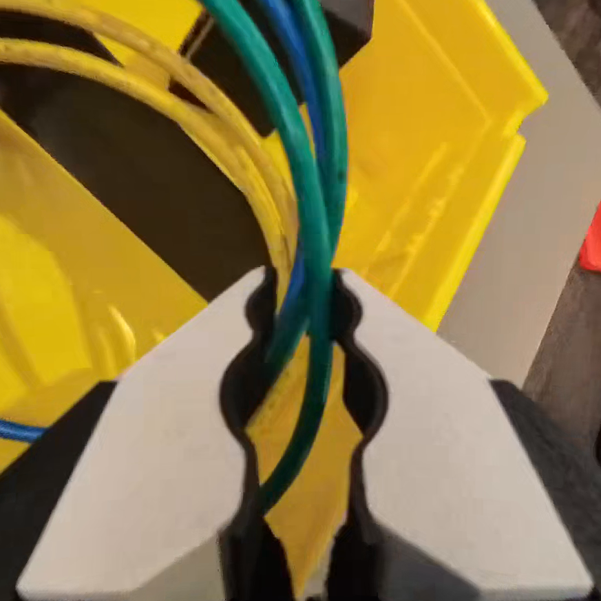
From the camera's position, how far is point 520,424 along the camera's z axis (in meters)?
0.084

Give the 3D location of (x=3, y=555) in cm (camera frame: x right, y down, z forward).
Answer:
(-3.6, 3.1, 6.6)

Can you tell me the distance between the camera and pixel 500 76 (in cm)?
25.1

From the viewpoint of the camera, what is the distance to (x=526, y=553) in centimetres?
6.5

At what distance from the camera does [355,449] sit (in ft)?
0.535

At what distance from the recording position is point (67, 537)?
0.068 meters

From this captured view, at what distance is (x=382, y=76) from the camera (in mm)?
273

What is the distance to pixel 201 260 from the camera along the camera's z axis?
0.227m

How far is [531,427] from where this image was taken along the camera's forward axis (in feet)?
0.276

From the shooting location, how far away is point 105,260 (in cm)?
22.9
